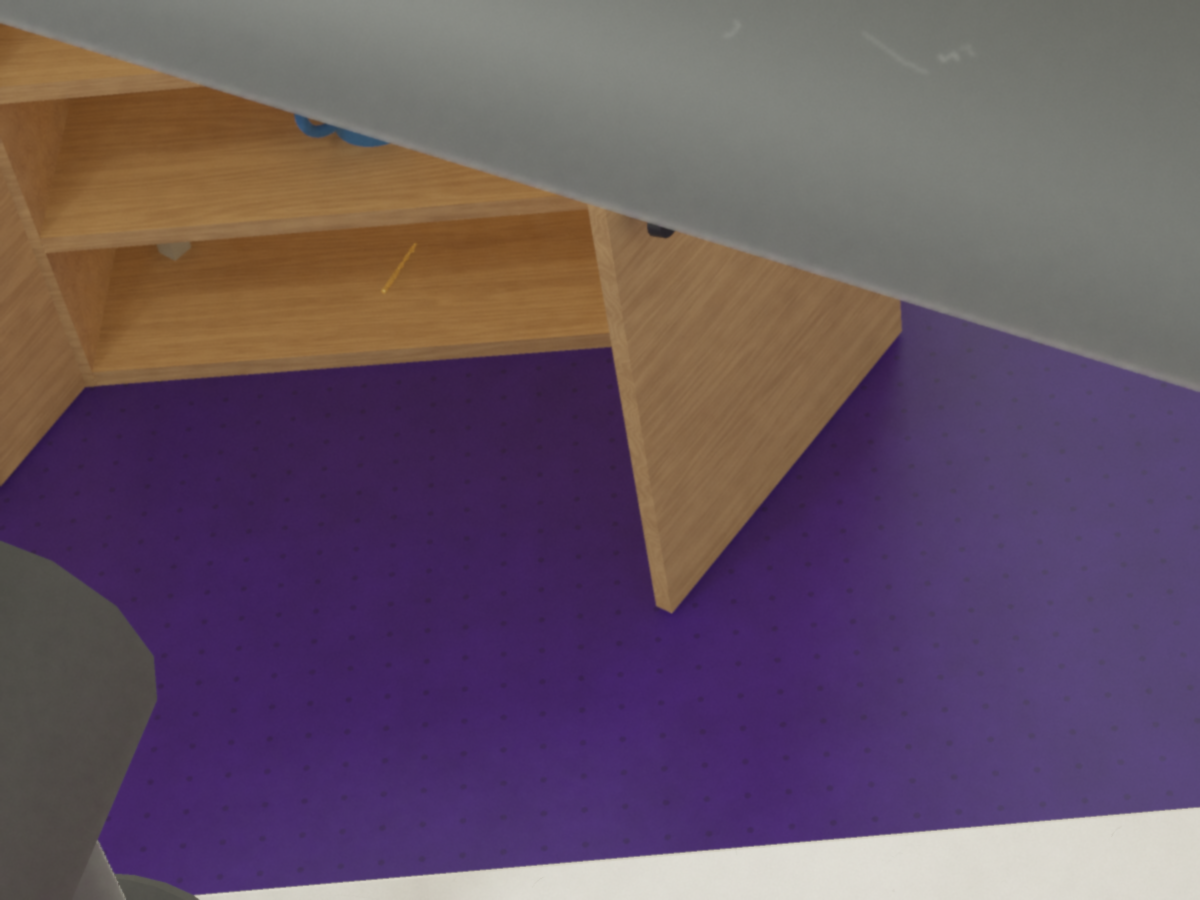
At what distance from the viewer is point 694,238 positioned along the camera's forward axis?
1.77 m

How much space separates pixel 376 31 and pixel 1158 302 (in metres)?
0.11

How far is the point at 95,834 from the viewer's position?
647 millimetres

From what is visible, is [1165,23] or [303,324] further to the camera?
[303,324]

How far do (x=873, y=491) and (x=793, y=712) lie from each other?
214mm

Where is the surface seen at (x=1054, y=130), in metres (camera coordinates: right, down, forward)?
(0.059, -0.041, 0.341)

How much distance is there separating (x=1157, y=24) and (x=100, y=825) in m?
0.39

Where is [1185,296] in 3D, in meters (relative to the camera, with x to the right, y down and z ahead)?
(0.077, -0.020, 0.349)

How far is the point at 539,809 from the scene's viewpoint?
1865 mm

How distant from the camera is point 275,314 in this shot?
2.21 m

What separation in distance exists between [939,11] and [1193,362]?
2.41 inches

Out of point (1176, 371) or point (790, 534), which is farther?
point (790, 534)

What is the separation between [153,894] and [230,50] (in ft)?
1.47

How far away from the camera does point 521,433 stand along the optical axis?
2.10m

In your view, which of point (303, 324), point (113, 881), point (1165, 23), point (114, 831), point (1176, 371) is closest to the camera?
point (1165, 23)

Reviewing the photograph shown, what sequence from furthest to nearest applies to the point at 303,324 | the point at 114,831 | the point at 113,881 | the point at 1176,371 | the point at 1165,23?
the point at 303,324 > the point at 114,831 > the point at 113,881 > the point at 1176,371 > the point at 1165,23

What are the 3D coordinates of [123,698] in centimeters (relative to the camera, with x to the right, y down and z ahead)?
(-11.7, 6.1, 64.9)

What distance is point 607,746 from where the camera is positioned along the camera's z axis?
189.4cm

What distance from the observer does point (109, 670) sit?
64.4 cm

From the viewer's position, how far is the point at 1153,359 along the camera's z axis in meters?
0.36

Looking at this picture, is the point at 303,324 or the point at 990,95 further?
the point at 303,324

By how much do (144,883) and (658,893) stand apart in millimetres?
151

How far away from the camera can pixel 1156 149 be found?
1.116ft
